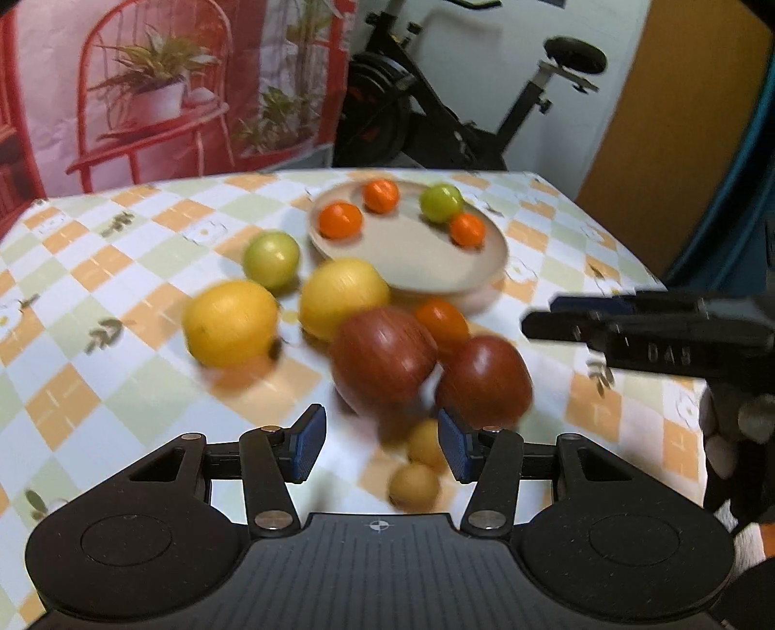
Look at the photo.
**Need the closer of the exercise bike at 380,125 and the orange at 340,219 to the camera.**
The orange

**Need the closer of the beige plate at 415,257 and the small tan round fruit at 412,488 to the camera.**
The small tan round fruit

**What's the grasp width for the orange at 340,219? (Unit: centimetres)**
4.2 centimetres

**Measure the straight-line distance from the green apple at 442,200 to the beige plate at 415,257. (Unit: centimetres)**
7.5 centimetres

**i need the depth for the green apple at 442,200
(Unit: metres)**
0.359 metres

